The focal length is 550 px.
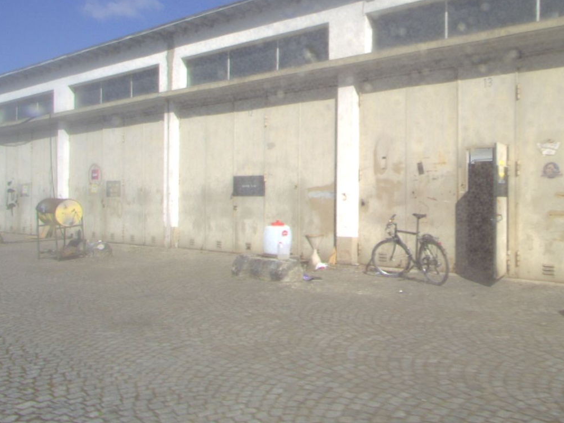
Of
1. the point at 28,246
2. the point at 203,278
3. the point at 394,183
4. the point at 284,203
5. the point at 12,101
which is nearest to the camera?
the point at 203,278

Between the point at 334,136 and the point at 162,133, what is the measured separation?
6.18 metres

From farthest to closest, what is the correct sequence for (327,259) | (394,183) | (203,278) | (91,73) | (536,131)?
1. (91,73)
2. (327,259)
3. (394,183)
4. (203,278)
5. (536,131)

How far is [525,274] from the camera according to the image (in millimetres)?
8457

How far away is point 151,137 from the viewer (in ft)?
52.7

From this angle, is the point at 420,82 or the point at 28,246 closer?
the point at 420,82

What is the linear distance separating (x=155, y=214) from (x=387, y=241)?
839 centimetres

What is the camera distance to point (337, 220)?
11082mm

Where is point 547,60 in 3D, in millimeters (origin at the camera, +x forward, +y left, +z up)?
(8131, -4208, 2311)

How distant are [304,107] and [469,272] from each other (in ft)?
16.5

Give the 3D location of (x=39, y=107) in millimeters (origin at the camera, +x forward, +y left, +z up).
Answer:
(21064, 8453, 3599)

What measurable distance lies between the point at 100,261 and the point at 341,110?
605 cm

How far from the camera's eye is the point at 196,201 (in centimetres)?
1465

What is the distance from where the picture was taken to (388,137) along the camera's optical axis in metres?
10.3

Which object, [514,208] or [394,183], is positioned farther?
[394,183]

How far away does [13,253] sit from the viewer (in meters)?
14.4

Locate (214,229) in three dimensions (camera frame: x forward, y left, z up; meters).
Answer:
(14.15, 1.62, -0.43)

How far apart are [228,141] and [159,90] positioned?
3.45 metres

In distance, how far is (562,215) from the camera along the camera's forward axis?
26.3ft

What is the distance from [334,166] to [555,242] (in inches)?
186

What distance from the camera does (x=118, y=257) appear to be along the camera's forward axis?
13213 millimetres

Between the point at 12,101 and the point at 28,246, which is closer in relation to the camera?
the point at 28,246

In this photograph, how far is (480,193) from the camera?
1491cm
